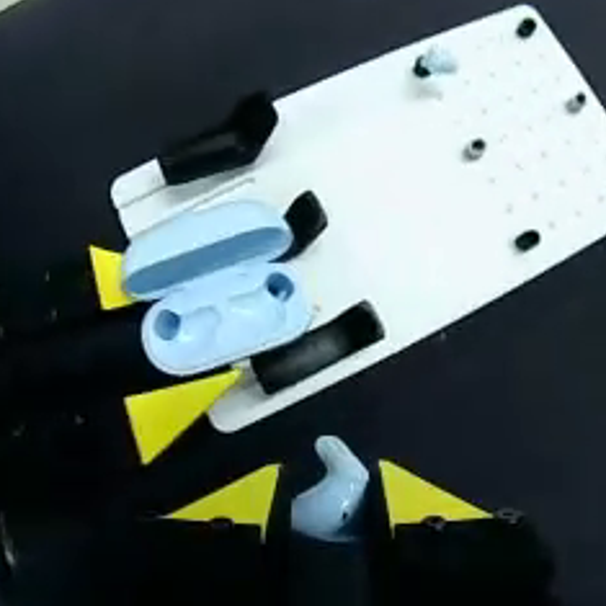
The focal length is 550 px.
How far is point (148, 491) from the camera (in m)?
0.267
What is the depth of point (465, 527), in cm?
9.5
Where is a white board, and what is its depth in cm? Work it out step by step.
Position in the image: (426, 220)
Opposite edges: (325, 80), (444, 329)
Size in pixels = √((444 - 325)² + (329 - 80)²) = 276 px
Real size ≈ 15.9 cm
Depth = focal length · real size / size in pixels = 550 · 15.9 / 276 = 31.7 cm
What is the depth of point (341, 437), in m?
0.278
